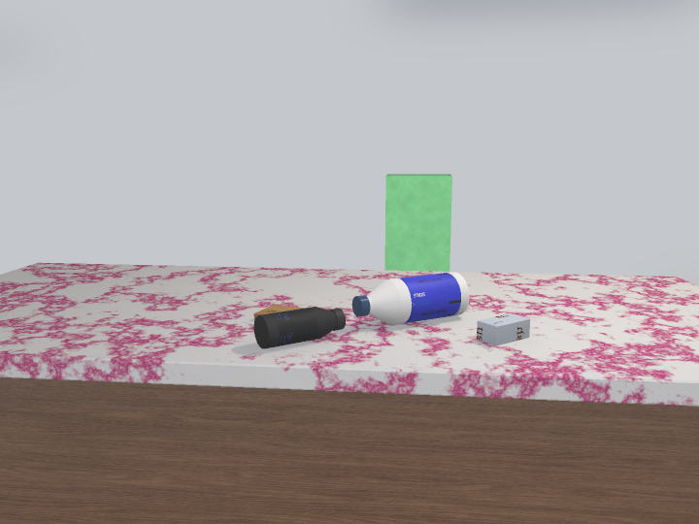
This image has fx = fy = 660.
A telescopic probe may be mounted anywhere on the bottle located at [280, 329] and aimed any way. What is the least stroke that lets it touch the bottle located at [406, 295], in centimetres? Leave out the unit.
3.2
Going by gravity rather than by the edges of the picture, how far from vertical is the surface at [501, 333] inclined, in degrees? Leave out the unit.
0
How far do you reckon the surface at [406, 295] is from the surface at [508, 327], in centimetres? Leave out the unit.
15.0
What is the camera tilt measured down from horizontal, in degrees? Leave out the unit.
10
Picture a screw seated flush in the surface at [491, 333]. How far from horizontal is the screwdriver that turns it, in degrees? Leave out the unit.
0
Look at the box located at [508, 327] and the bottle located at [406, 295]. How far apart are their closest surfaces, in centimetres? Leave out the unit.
8.1
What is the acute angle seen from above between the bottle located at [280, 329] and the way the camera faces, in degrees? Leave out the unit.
57
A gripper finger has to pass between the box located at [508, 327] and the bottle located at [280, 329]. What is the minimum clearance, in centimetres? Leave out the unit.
17.8
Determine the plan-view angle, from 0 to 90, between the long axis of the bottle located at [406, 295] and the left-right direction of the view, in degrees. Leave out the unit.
29
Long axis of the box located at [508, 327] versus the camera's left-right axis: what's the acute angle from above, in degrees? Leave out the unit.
35
